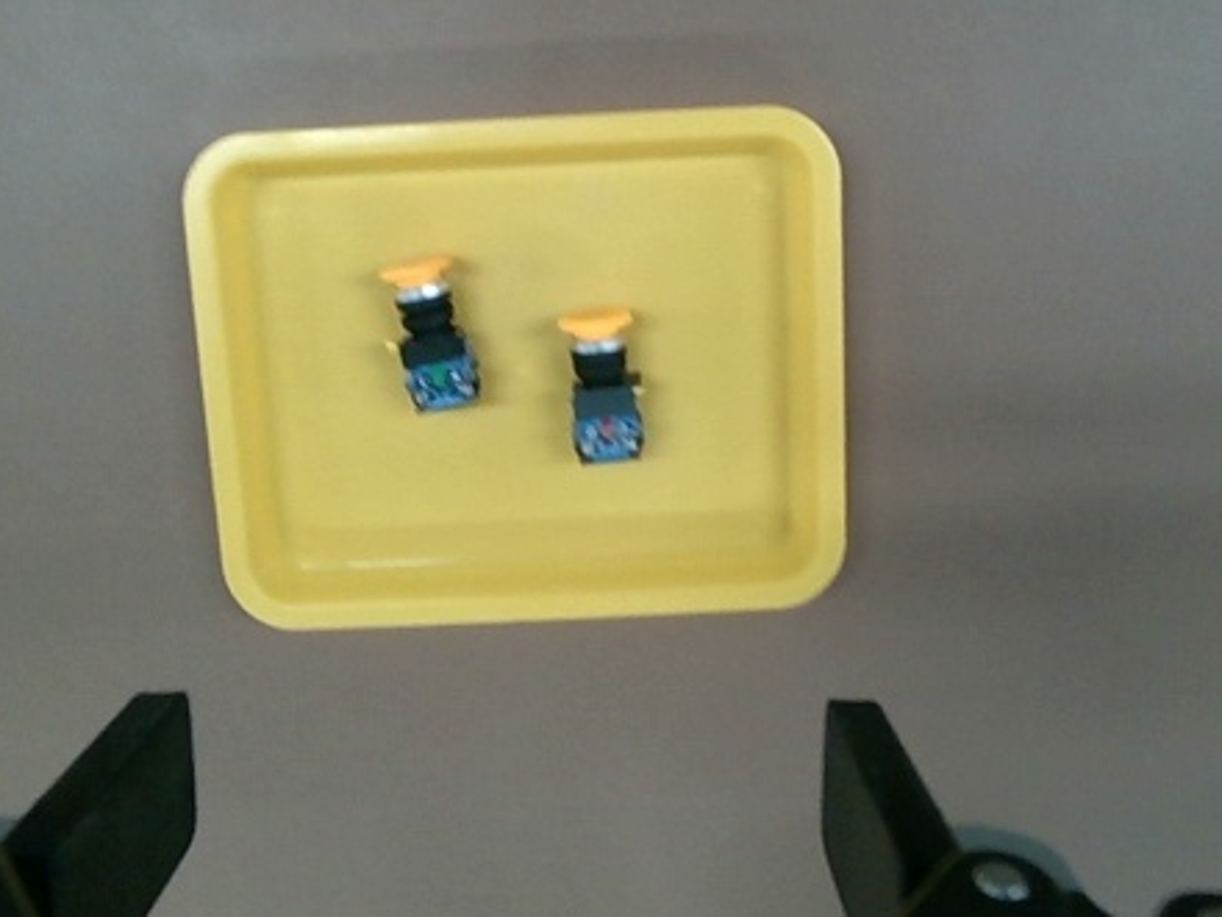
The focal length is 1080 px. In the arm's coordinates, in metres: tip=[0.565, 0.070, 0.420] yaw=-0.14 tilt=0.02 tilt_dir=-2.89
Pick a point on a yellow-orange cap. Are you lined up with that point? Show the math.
Yellow-orange cap: pixel (601, 323)
Where the gripper would land: (581, 354)
Offset right in the picture ≈ 0.010 m
Offset up in the picture ≈ 0.016 m
Picture right, in the arm's axes = (cos(yaw), sin(yaw)) = (cos(-0.14), sin(-0.14)) = (0.990, -0.140)
Picture up, in the arm's axes = (-sin(yaw), cos(yaw)) = (0.140, 0.990)
Move = offset right × picture right + offset up × picture up = 0.010 × (0.990, -0.140) + 0.016 × (0.140, 0.990) = (0.012, 0.014) m
Goal = tip + move = (0.565, 0.070) + (0.012, 0.014) = (0.577, 0.084) m
Length of the move = √(0.012² + 0.014²) = 0.018 m
Lined up (within 0.02 m)? 0.018 < 0.02, so yes
